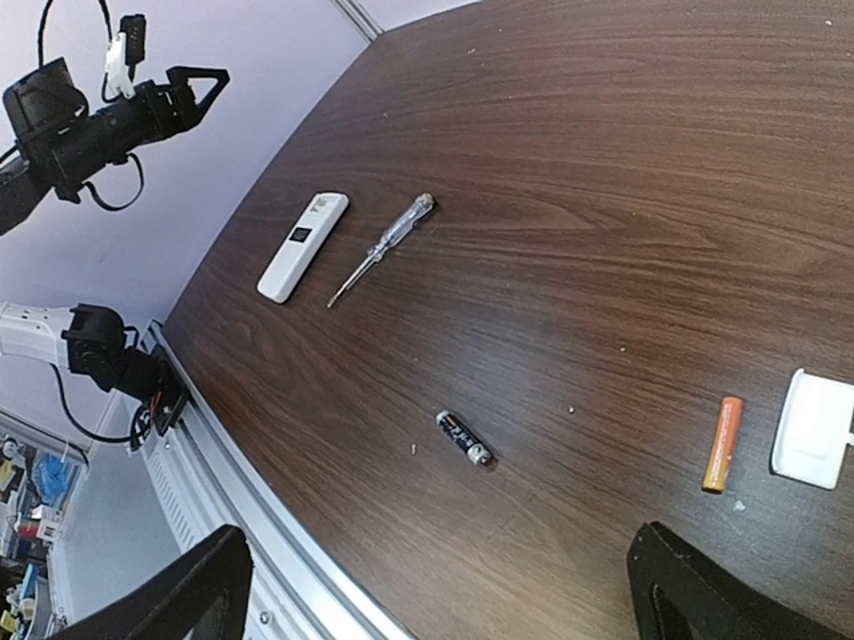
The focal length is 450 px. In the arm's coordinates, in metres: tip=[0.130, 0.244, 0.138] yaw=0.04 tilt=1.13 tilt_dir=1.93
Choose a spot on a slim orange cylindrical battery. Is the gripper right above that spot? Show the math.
Slim orange cylindrical battery: at (730, 407)
Where the gripper would land: (597, 567)
Gap right in the image ≈ 0.077 m
Gap up in the image ≈ 0.057 m
Image right, in the arm's axes = (cos(yaw), sin(yaw)) = (cos(0.04), sin(0.04)) = (0.999, 0.040)
Image up, in the arm's axes = (-sin(yaw), cos(yaw)) = (-0.040, 0.999)
Move = gap right · image right + gap up · image up = 0.077 · (0.999, 0.040) + 0.057 · (-0.040, 0.999) = (0.075, 0.060) m
Target = tip + move = (0.130, 0.244) + (0.075, 0.060) = (0.205, 0.304) m
Distance to move = √(0.075² + 0.060²) = 0.096 m
Lined up (within 0.02 m)? 0.096 ≥ 0.02, so no
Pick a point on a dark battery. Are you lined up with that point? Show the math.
Dark battery: at (451, 426)
Where the gripper would land: (597, 567)
Gap right in the image ≈ -0.071 m
Gap up in the image ≈ 0.089 m
Image right, in the arm's axes = (cos(yaw), sin(yaw)) = (cos(0.04), sin(0.04)) = (0.999, 0.040)
Image up, in the arm's axes = (-sin(yaw), cos(yaw)) = (-0.040, 0.999)
Move = gap right · image right + gap up · image up = -0.071 · (0.999, 0.040) + 0.089 · (-0.040, 0.999) = (-0.074, 0.086) m
Target = tip + move = (0.130, 0.244) + (-0.074, 0.086) = (0.056, 0.330) m
Distance to move = √((-0.074)² + 0.086²) = 0.113 m
Lined up (within 0.02 m)? 0.113 ≥ 0.02, so no
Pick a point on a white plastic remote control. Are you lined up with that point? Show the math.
White plastic remote control: at (322, 214)
Where the gripper would land: (597, 567)
Gap right in the image ≈ -0.208 m
Gap up in the image ≈ 0.347 m
Image right, in the arm's axes = (cos(yaw), sin(yaw)) = (cos(0.04), sin(0.04)) = (0.999, 0.040)
Image up, in the arm's axes = (-sin(yaw), cos(yaw)) = (-0.040, 0.999)
Move = gap right · image right + gap up · image up = -0.208 · (0.999, 0.040) + 0.347 · (-0.040, 0.999) = (-0.222, 0.338) m
Target = tip + move = (0.130, 0.244) + (-0.222, 0.338) = (-0.092, 0.582) m
Distance to move = √((-0.222)² + 0.338²) = 0.404 m
Lined up (within 0.02 m)? 0.404 ≥ 0.02, so no
